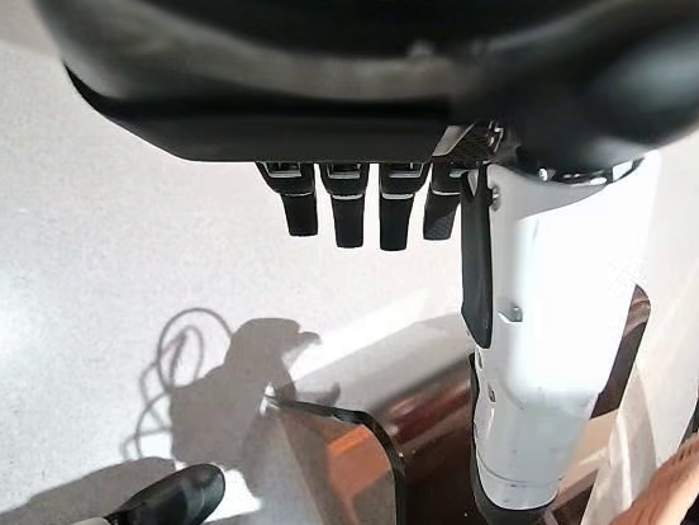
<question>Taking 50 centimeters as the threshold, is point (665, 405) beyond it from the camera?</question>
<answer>yes</answer>
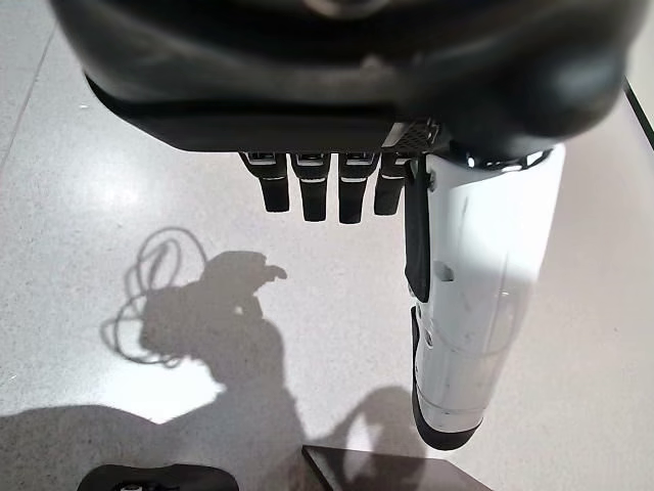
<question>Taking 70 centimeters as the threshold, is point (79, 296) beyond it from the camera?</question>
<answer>no</answer>
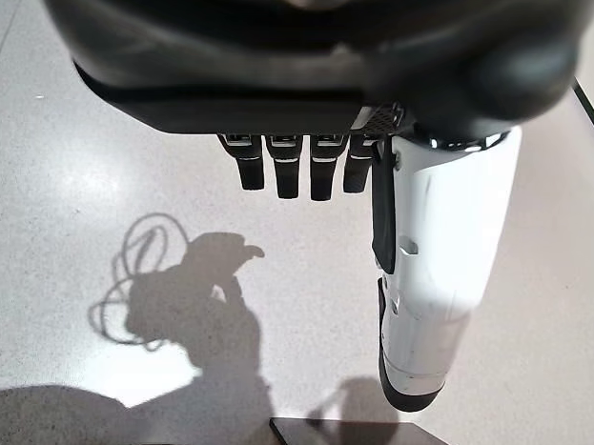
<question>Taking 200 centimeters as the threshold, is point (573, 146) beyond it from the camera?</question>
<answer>no</answer>
